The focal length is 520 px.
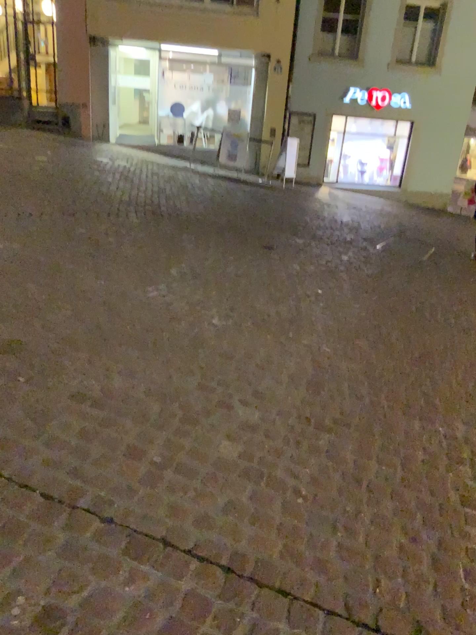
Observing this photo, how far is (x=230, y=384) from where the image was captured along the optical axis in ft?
8.84

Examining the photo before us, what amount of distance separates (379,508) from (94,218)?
12.6 feet

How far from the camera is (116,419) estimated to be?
7.36 feet

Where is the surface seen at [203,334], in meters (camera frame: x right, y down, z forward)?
(-0.21, 0.15, 3.23)

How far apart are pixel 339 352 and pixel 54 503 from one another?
2.06 metres

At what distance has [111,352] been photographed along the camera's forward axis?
9.28 ft

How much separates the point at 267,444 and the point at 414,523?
2.13 feet

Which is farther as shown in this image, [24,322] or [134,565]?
[24,322]

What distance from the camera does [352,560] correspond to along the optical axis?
66.9 inches

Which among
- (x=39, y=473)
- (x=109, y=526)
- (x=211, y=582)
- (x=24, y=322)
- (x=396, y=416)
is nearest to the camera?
(x=211, y=582)

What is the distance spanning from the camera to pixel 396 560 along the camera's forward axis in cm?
174

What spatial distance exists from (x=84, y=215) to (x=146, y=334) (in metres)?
2.26

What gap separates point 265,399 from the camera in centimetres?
261

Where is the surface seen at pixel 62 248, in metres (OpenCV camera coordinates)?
(-1.39, -0.50, 4.17)

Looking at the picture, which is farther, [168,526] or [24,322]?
[24,322]

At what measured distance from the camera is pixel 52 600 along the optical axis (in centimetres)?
139

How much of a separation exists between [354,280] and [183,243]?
164cm

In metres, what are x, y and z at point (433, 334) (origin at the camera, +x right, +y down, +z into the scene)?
(1.47, 0.18, 3.93)

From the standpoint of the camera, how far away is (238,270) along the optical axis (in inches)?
181

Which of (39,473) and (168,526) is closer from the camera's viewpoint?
(168,526)

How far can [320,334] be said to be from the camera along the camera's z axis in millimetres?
3549

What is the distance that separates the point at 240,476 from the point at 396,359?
1726 mm

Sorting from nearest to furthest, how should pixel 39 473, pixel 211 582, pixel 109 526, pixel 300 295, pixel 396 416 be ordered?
pixel 211 582 → pixel 109 526 → pixel 39 473 → pixel 396 416 → pixel 300 295
